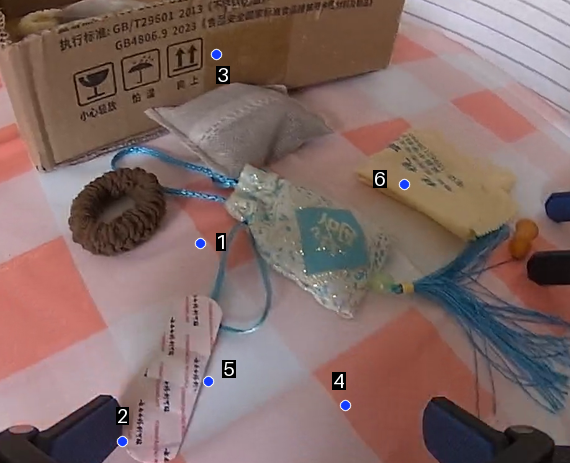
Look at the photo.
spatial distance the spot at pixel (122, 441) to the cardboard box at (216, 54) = 194mm
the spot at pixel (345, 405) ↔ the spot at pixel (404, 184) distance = 125mm
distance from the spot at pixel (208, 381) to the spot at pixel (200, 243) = 66mm
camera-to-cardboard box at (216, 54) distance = 235mm
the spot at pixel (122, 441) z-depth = 138mm
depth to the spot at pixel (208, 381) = 158mm
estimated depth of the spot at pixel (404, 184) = 237mm
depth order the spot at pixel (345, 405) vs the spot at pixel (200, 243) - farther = The spot at pixel (200, 243)
